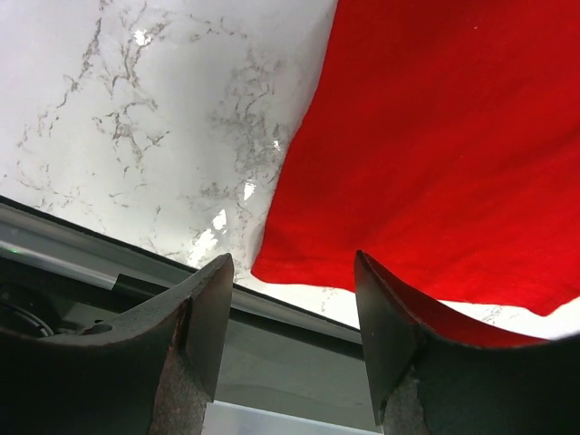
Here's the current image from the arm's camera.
Comparing the spot at pixel (311, 343) and the spot at pixel (263, 30), the more distant object is the spot at pixel (311, 343).
Comparing the spot at pixel (475, 18) and the spot at pixel (281, 253), the more distant object is the spot at pixel (281, 253).
Comparing the spot at pixel (503, 383) and the spot at pixel (483, 319), the more distant object is the spot at pixel (483, 319).
The spot at pixel (152, 33) has a depth from the camera of 9 centimetres.
The spot at pixel (152, 33) and the spot at pixel (483, 319) are 22 centimetres apart.
The spot at pixel (311, 343) and the spot at pixel (281, 253) are 9 centimetres apart.
